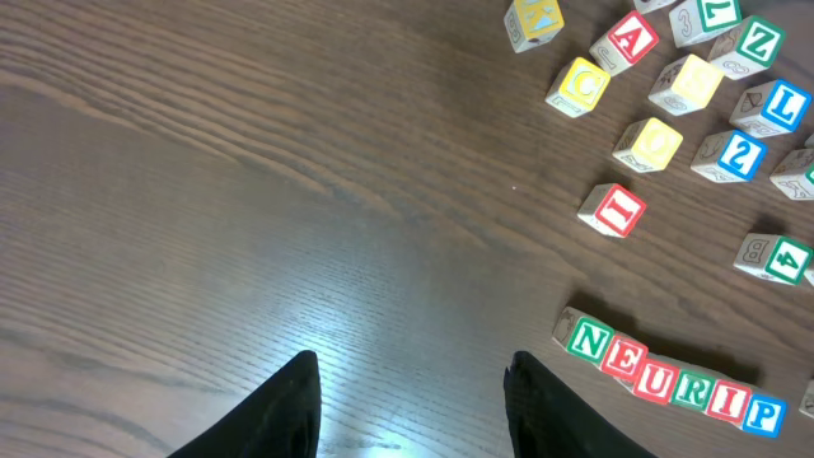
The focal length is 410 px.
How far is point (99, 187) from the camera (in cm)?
32.5
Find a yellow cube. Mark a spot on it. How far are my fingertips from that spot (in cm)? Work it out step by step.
Where the fingertips would meet: pixel (405, 375), depth ≈ 9.5 cm
Yellow cube: pixel (649, 145), depth ≈ 30.3 cm
Forward = object depth - fingertip depth = 30.3 - 9.5 = 20.8 cm
Right of the fingertips ≈ 17.8 cm
Down from the fingertips ≈ -9.6 cm
Total distance = sqrt(forward^2 + right^2 + down^2) = sqrt(20.8^2 + 17.8^2 + (-9.6)^2) = 29.0 cm
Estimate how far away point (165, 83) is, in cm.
32.1
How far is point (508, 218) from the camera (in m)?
0.334
